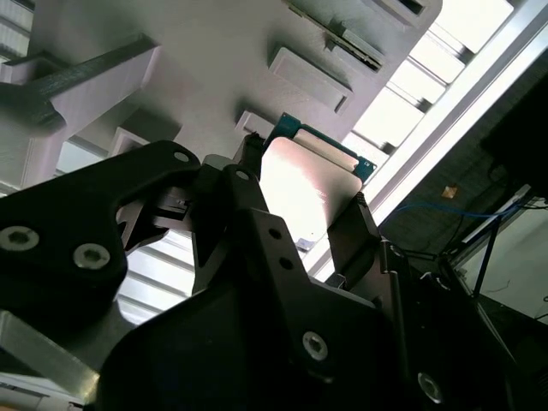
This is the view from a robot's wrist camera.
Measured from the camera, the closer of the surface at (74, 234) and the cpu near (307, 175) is the surface at (74, 234).
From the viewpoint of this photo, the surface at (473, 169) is 1157 mm away.
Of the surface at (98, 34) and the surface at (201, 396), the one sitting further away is the surface at (98, 34).
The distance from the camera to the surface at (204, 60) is 222 mm.
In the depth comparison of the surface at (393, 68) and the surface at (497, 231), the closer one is the surface at (393, 68).
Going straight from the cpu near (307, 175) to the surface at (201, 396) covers 106 mm.
